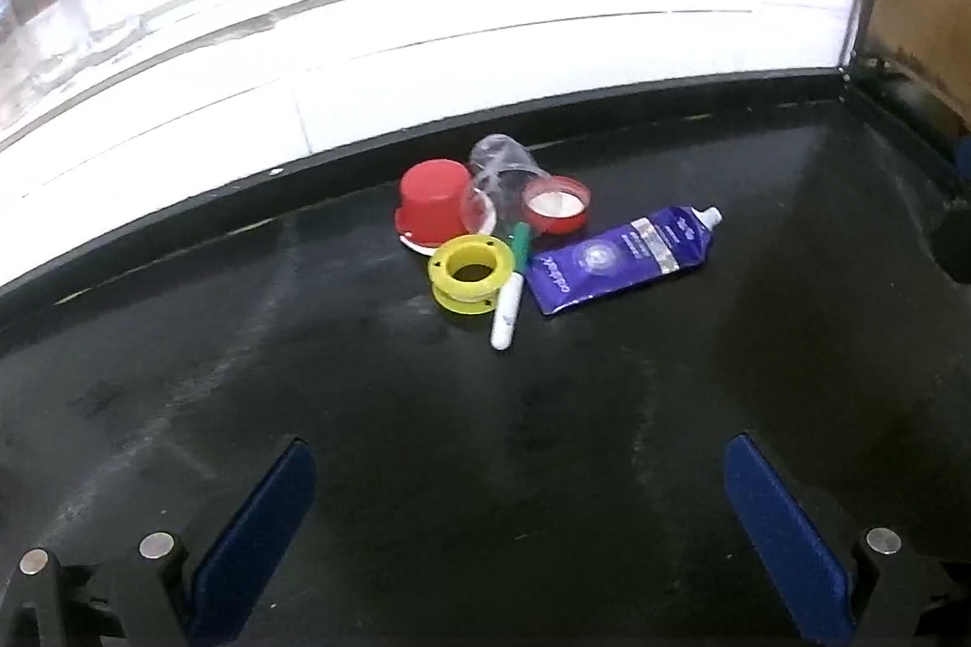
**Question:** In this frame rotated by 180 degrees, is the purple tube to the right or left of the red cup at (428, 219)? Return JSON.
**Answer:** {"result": "left"}

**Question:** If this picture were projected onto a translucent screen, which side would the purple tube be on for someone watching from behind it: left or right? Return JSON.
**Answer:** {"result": "left"}

